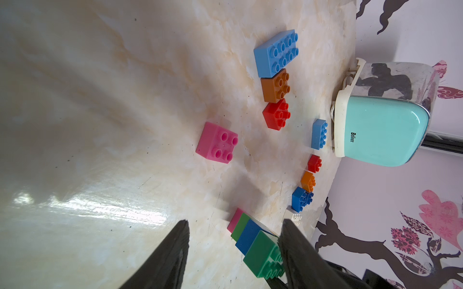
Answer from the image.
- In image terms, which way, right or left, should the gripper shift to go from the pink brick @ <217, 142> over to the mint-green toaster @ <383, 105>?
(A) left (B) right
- (B) right
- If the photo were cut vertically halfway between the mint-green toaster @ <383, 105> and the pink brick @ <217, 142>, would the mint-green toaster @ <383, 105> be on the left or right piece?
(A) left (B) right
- (B) right
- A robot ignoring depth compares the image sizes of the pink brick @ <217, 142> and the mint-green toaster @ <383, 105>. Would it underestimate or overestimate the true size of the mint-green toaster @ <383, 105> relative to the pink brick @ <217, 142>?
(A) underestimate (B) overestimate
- (A) underestimate
